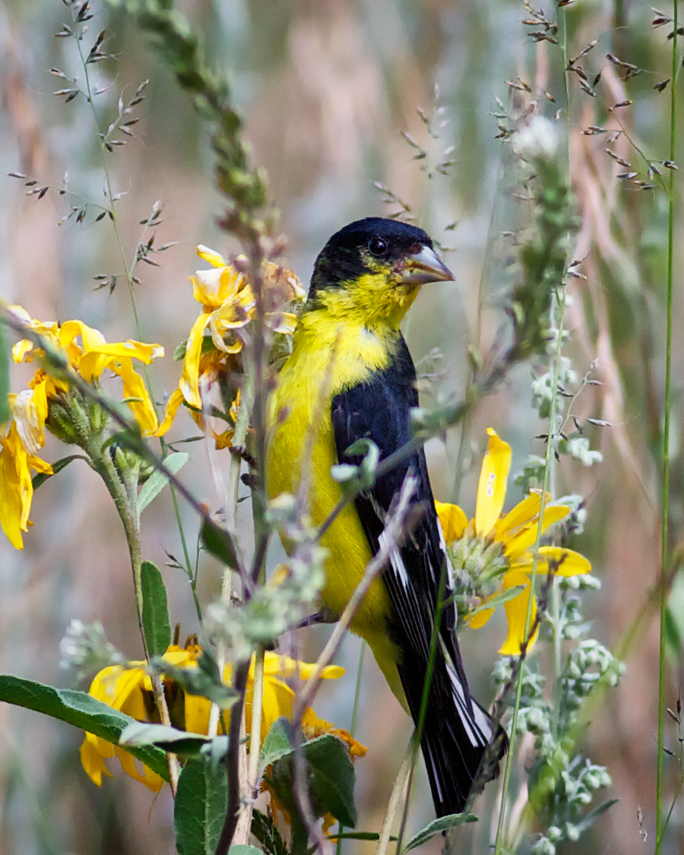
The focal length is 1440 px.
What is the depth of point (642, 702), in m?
0.349
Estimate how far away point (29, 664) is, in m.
0.371
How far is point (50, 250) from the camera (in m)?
0.384
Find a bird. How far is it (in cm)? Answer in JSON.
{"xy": [377, 409], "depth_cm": 28.7}
